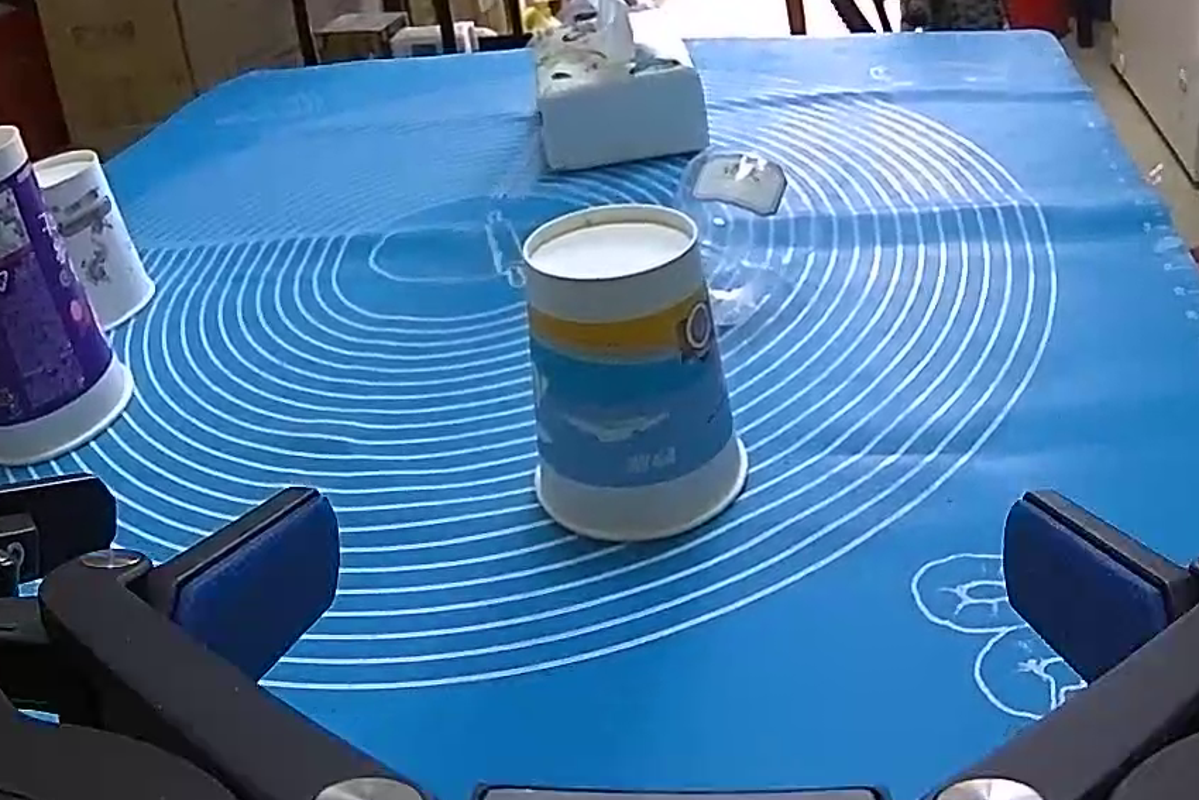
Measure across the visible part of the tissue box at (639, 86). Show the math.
Real span ≈ 8.8 cm
Endpoints: (537, 102), (700, 78)
Span in the image = √((700 - 537)² + (102 - 78)²) = 165 px
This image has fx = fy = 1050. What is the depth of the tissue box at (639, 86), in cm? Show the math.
Depth = focal length × real span / span in the image = 1050 × 8.8 / 165 = 56.0 cm
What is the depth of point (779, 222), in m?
0.491
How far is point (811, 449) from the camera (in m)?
0.342
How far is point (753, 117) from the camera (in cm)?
62.2
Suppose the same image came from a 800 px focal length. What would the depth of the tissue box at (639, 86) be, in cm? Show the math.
Depth = focal length × real span / span in the image = 800 × 8.8 / 165 = 42.7 cm
